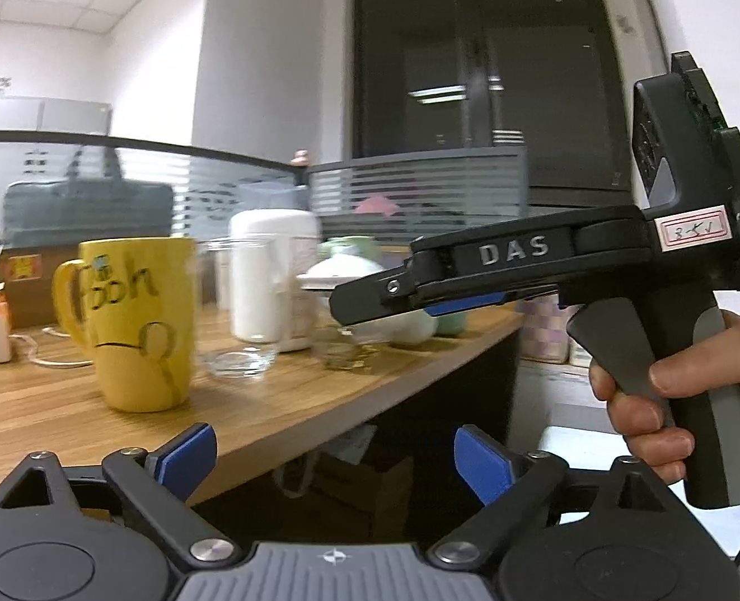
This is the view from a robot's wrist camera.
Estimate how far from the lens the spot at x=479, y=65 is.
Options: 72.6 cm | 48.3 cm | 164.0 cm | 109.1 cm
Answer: 164.0 cm
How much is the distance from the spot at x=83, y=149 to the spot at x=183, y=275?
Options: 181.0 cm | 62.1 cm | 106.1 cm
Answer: 62.1 cm
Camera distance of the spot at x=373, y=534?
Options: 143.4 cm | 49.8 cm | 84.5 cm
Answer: 84.5 cm
